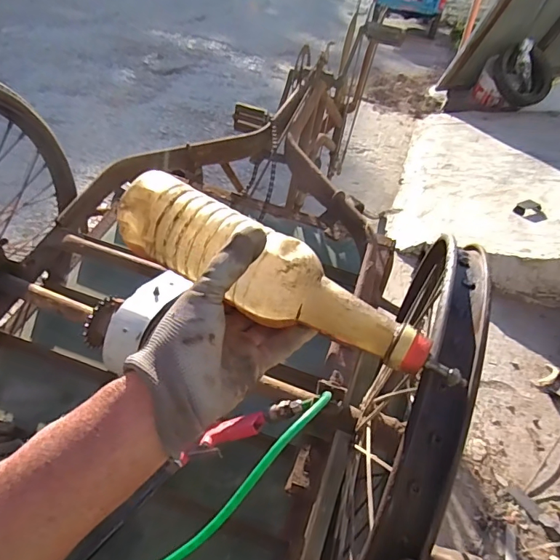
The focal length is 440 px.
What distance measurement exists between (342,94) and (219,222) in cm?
153.5

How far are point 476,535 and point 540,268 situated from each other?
38.09 inches

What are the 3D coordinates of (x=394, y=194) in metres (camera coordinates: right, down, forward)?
(0.564, -0.420, 2.185)

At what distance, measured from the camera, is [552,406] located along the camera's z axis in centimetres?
117.0

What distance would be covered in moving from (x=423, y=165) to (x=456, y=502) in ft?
6.36

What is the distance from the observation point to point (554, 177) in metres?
2.15

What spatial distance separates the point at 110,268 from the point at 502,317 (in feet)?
3.99

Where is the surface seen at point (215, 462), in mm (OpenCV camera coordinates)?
(-91, 258, 627)

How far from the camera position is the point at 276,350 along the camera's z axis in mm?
370

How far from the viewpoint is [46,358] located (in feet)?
2.51

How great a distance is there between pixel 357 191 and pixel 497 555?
1.60 metres

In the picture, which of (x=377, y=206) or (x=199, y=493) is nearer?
(x=199, y=493)

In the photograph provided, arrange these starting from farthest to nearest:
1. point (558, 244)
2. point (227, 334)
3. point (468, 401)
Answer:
point (558, 244) → point (227, 334) → point (468, 401)

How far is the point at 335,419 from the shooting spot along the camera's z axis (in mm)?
569

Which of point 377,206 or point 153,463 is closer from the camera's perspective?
point 153,463

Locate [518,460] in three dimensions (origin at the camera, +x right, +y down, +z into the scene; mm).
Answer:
(554, 420, 1032)

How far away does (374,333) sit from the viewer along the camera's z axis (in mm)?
330

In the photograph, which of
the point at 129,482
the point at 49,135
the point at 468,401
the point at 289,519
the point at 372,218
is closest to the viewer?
the point at 129,482

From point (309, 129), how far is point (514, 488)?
1.05 meters

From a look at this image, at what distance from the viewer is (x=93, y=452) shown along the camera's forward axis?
0.913 ft

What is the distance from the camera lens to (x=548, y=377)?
125.7 centimetres

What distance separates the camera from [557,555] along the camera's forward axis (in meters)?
0.87

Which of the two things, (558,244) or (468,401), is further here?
(558,244)
